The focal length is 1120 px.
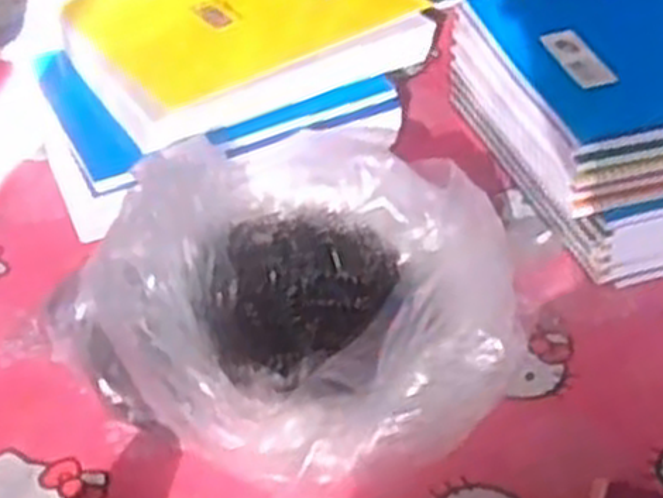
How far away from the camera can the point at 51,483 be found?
679mm

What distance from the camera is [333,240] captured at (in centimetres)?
77.4

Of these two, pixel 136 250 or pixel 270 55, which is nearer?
pixel 136 250

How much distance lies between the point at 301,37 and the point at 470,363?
353 mm

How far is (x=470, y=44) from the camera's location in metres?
0.87

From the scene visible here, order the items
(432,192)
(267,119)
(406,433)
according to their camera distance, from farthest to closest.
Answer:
(267,119), (432,192), (406,433)

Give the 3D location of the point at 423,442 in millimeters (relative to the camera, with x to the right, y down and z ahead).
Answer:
(55, 115, 667)

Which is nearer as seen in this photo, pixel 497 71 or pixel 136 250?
pixel 136 250

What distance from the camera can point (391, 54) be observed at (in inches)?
35.78

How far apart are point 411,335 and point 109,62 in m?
0.36

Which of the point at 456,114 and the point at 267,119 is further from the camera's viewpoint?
the point at 456,114

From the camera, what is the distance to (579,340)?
0.77 m

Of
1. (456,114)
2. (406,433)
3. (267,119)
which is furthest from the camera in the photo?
(456,114)

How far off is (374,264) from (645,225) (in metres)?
0.19

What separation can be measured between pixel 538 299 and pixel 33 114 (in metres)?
0.47

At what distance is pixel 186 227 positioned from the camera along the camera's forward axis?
73.3cm

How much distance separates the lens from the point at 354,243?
78.0 centimetres

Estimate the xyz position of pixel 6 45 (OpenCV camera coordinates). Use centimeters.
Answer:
(-30.7, -19.2, 104.7)

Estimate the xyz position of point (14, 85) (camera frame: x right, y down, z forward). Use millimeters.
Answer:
(-288, -149, 1006)

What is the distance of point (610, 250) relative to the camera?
0.79 m

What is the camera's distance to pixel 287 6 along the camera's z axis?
0.94m

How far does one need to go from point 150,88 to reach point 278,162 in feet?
0.37

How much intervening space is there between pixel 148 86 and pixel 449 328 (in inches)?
12.29
